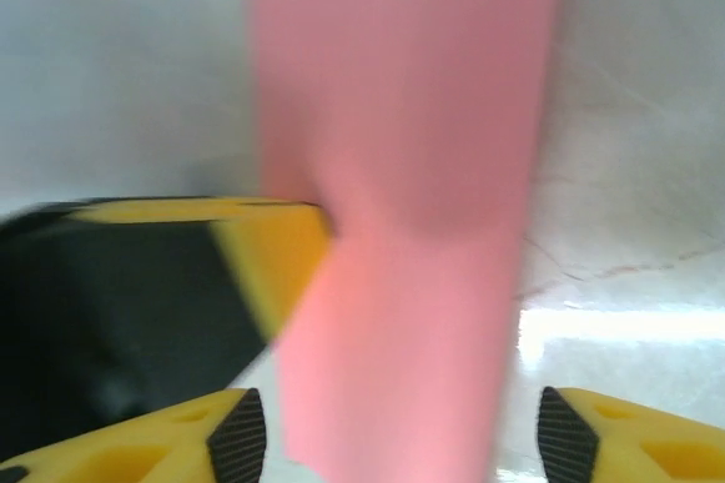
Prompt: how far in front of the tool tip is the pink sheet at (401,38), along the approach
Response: The pink sheet at (401,38) is 68 mm ahead.

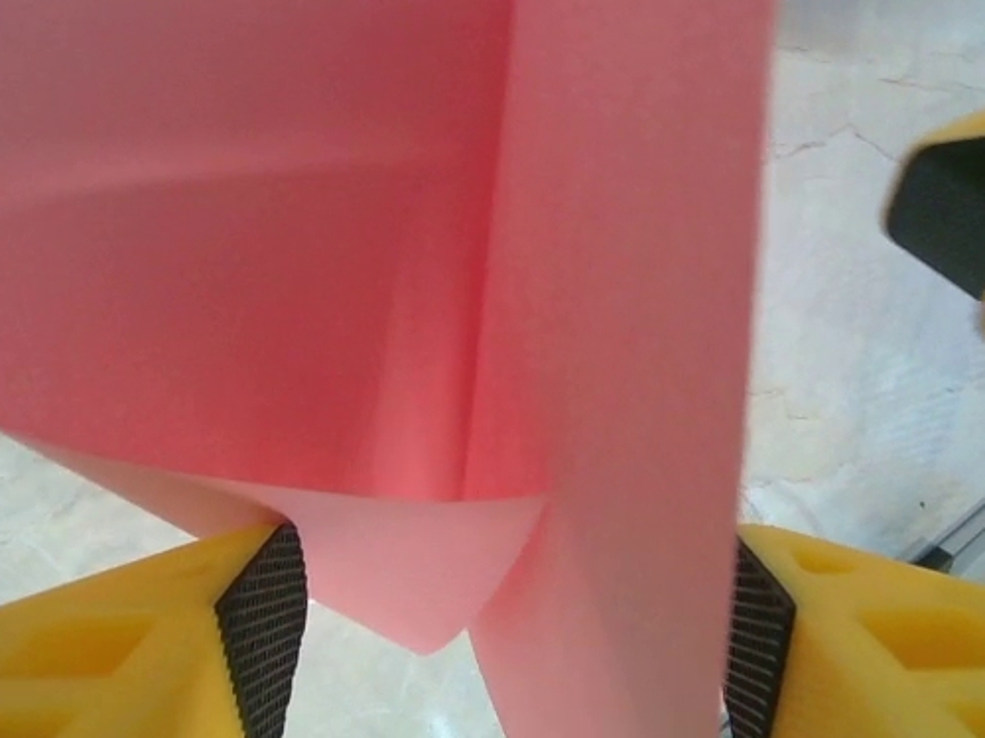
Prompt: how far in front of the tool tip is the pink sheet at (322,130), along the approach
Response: The pink sheet at (322,130) is 46 mm ahead.

